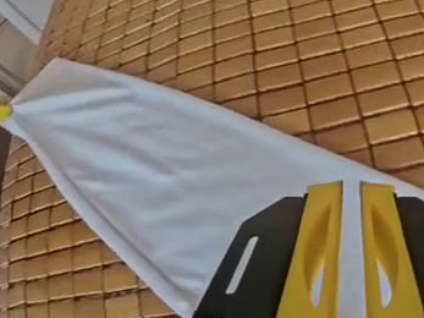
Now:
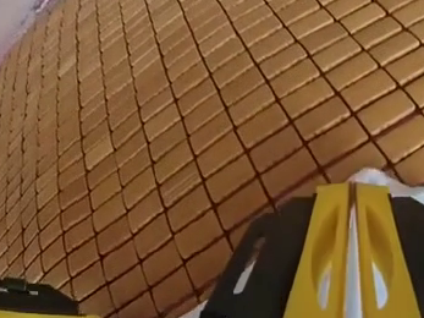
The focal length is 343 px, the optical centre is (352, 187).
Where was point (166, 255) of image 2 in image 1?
out of view
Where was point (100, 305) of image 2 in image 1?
out of view
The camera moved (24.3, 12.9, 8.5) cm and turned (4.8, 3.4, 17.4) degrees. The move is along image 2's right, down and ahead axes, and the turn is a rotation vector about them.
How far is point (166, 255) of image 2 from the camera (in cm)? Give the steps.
Match in image 1: out of view, so can't triangulate
Estimated depth ~ 21.4 cm
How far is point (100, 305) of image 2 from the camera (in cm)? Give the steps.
Match in image 1: out of view, so can't triangulate
Estimated depth ~ 21.0 cm
